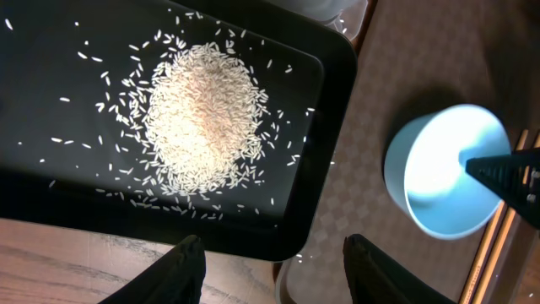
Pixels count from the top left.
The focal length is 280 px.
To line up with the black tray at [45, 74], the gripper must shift left.
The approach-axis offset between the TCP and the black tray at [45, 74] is 13.3 centimetres.
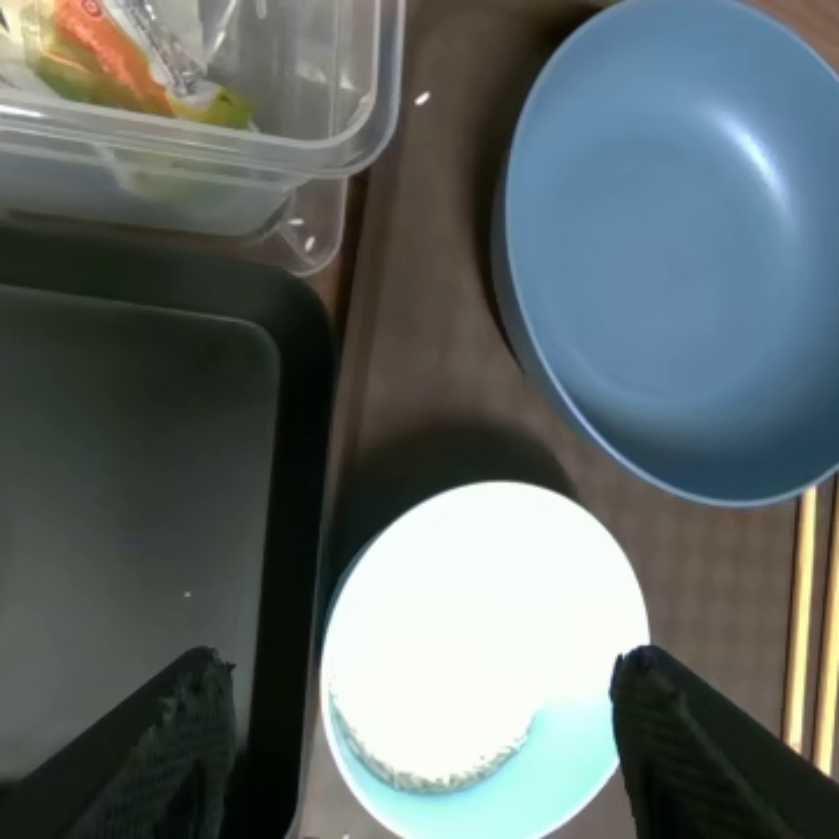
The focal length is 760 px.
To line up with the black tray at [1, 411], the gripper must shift left.
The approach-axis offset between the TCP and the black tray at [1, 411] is 14.6 centimetres.
